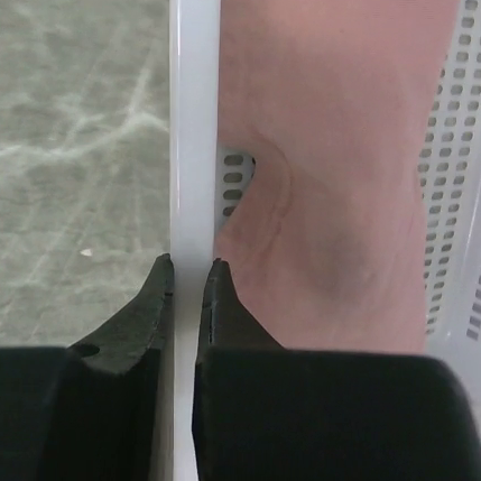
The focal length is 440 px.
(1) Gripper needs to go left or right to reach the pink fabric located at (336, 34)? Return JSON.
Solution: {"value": "right"}
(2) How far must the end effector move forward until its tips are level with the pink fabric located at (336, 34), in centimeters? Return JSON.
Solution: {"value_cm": 11.6}
